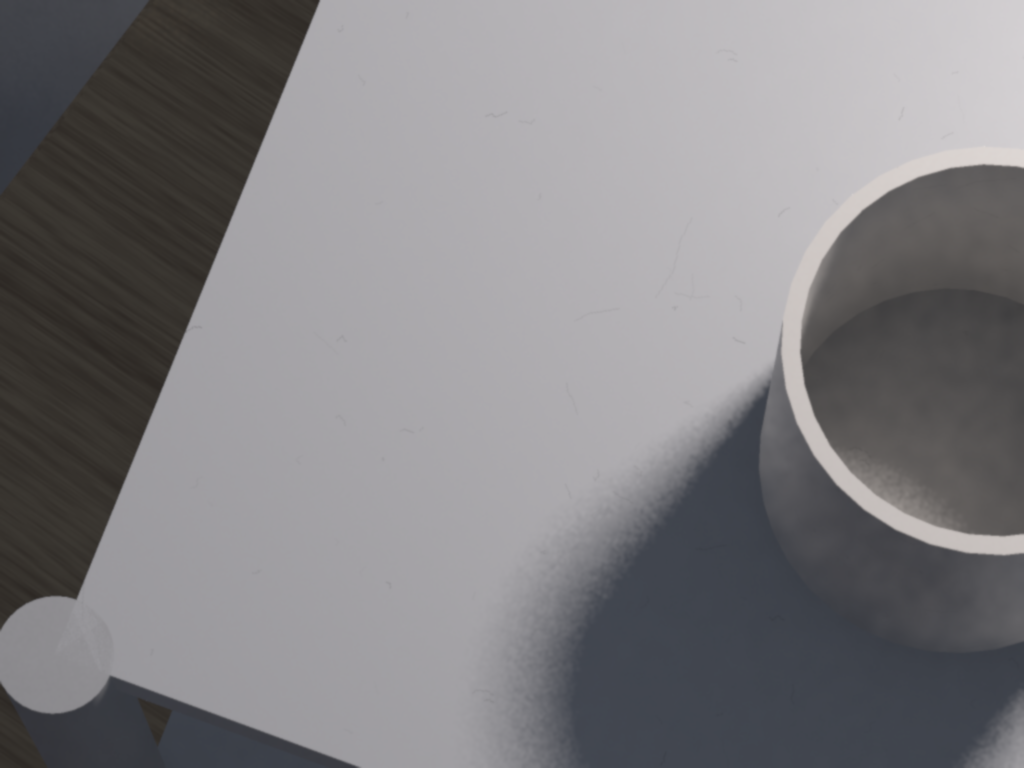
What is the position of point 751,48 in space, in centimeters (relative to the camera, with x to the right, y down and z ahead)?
(4.3, -6.1, 83.8)

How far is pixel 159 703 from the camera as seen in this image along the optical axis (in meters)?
0.817

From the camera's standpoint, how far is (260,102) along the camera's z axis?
53.47 inches

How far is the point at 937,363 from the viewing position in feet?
2.684

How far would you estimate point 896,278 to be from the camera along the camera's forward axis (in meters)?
0.809

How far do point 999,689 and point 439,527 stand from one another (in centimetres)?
10.2

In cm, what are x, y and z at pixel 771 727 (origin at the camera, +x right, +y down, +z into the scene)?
(4.5, 6.0, 80.5)

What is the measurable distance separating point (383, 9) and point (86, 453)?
1.666ft

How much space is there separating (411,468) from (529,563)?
1.07 inches

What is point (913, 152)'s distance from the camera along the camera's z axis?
833mm

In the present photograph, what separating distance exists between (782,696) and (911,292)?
0.076 metres

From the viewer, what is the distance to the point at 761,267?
82.7 cm

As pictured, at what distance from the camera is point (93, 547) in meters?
1.323

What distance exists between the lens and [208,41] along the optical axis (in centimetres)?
136.3

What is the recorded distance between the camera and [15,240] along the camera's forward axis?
1.347 m

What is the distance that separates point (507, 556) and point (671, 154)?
0.080 metres

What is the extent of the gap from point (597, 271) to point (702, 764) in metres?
0.091

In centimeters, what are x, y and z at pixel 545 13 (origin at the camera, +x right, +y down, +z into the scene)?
(0.6, -6.7, 84.0)
